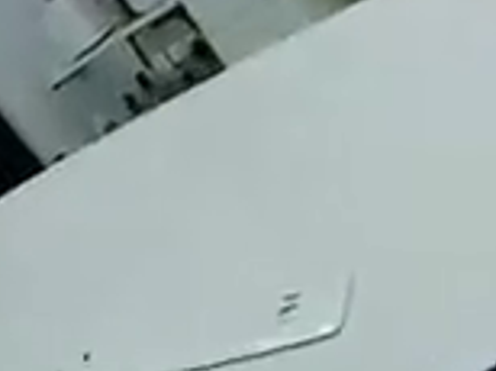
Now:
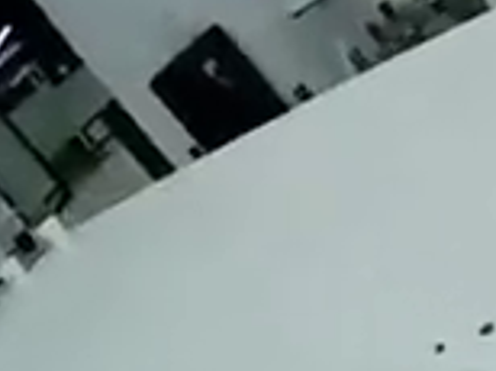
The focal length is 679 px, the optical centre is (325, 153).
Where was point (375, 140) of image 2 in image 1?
[67, 214]
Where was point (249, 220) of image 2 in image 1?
out of view
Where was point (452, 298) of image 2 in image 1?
[77, 340]
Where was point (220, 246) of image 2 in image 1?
out of view
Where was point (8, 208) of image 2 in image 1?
out of view
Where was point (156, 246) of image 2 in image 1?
out of view
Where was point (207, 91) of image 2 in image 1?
out of view
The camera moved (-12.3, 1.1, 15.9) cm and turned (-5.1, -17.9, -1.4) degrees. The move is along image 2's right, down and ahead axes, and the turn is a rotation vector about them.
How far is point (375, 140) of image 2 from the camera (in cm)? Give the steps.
In image 1: (67, 214)
Lens distortion: too large to triangulate
Depth by eye ≈ 78.8 cm
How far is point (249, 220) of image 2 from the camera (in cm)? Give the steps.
In image 1: out of view, so can't triangulate
Depth by eye ≈ 85.2 cm
